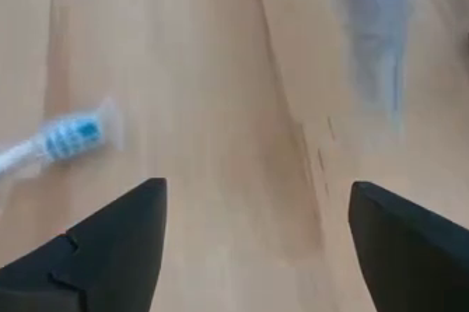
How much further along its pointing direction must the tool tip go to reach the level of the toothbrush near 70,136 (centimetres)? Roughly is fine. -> 12 centimetres.
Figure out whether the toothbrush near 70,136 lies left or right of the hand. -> Left.
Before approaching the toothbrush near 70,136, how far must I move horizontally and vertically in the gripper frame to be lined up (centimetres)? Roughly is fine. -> Left by 9 centimetres, down by 4 centimetres.
